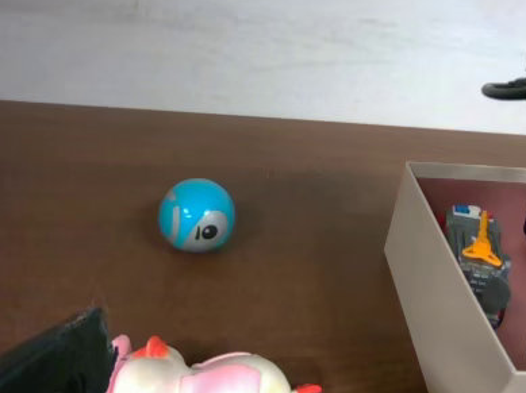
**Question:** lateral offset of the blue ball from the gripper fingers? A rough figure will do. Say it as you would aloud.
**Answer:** ten centimetres to the left

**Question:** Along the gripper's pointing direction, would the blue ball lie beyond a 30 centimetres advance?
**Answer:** no

